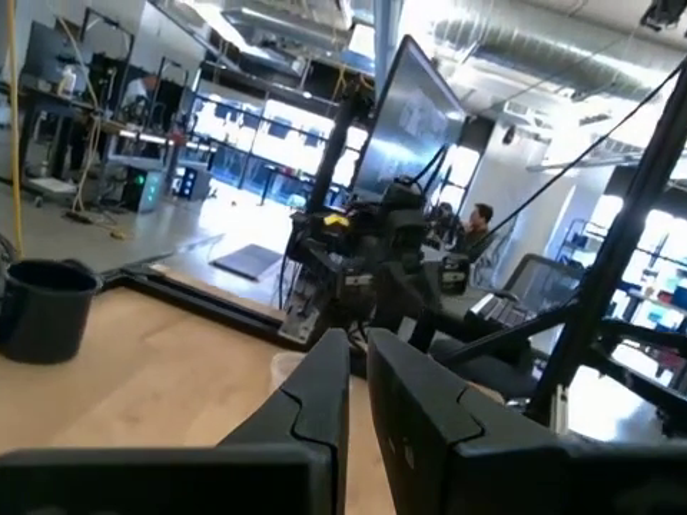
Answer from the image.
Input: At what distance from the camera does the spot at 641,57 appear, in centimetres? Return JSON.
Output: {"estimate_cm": 415.0}
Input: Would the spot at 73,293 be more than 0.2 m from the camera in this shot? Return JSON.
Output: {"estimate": true}
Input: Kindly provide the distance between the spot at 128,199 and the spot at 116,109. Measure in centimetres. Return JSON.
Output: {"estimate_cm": 99.9}
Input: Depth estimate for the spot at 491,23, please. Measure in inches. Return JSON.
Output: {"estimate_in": 165.3}
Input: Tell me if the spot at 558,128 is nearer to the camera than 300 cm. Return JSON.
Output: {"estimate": false}
